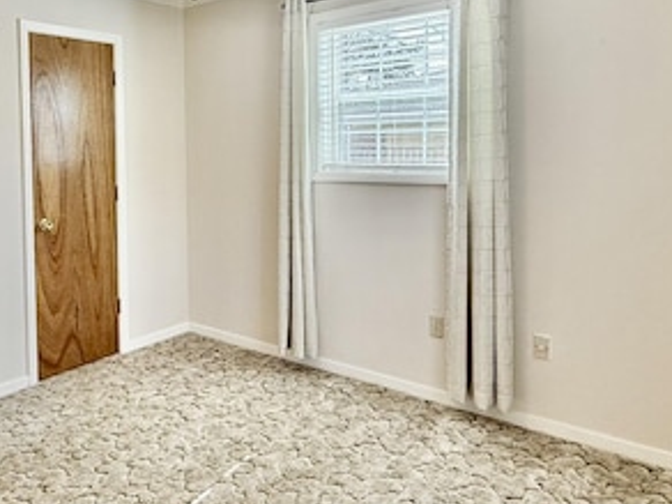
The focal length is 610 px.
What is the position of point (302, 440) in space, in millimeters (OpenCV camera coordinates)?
(-200, 880, 3140)

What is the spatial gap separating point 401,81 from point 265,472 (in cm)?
215

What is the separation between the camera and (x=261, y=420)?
3313 millimetres

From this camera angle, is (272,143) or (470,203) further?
(272,143)

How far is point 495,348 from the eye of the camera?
337 centimetres

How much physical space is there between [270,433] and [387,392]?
88 cm

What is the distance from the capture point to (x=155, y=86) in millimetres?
4144

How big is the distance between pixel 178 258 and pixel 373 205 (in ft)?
5.36

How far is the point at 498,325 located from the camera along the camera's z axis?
334cm

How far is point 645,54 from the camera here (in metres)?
2.92

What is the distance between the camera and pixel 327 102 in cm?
377

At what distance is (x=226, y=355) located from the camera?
423 cm

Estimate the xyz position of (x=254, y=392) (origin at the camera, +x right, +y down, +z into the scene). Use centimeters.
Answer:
(-50, 78, 365)

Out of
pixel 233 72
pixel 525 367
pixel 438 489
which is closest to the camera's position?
pixel 438 489

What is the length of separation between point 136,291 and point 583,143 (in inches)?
113

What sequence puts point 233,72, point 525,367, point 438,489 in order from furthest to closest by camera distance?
point 233,72 > point 525,367 > point 438,489

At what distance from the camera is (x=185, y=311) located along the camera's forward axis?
4.64 m

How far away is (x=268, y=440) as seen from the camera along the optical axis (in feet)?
10.2

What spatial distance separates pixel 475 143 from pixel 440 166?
31 cm

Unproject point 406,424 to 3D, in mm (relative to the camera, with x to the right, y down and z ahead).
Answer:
(302, 838, 3414)

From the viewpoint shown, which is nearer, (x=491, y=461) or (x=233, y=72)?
(x=491, y=461)

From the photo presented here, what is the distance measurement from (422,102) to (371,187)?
0.57 metres
